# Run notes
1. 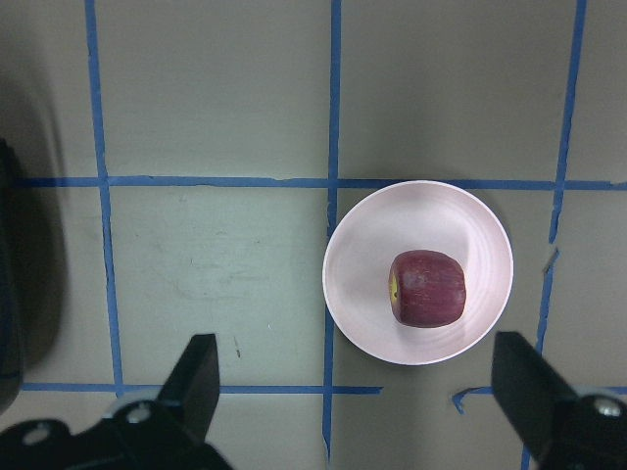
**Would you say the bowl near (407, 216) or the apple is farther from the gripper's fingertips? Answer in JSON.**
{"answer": "bowl"}

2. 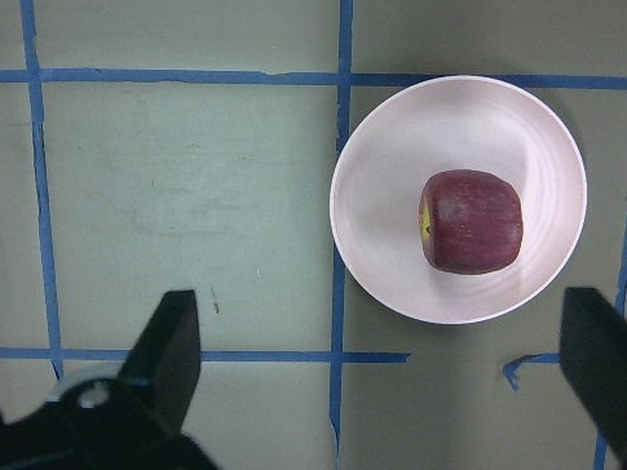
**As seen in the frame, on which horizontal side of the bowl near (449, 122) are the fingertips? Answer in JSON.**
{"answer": "left"}

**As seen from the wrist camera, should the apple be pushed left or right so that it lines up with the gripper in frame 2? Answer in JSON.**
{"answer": "left"}

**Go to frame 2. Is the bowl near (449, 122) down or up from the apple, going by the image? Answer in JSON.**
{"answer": "up"}

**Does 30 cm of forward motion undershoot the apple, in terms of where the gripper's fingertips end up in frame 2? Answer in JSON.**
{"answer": false}

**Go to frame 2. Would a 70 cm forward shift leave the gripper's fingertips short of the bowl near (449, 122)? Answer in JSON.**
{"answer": false}

